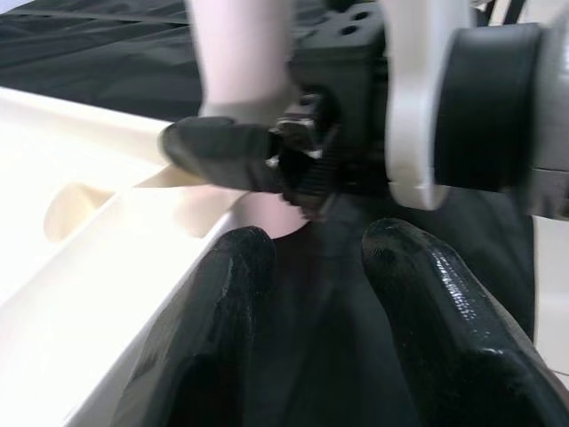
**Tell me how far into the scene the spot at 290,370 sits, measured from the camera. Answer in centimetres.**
Its depth is about 13.9cm.

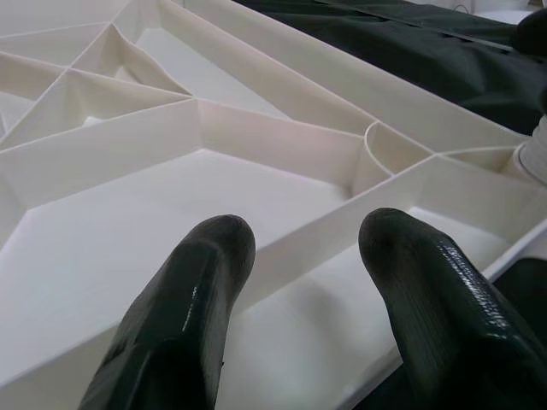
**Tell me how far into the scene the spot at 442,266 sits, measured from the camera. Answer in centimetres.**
Its depth is about 6.6cm.

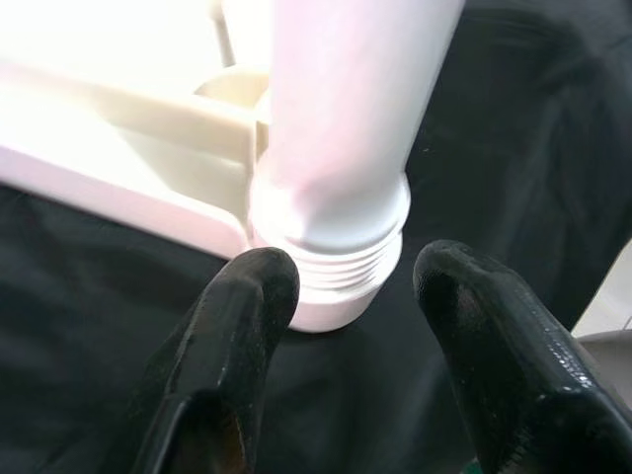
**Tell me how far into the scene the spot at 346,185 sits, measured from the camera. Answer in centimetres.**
Its depth is about 11.6cm.

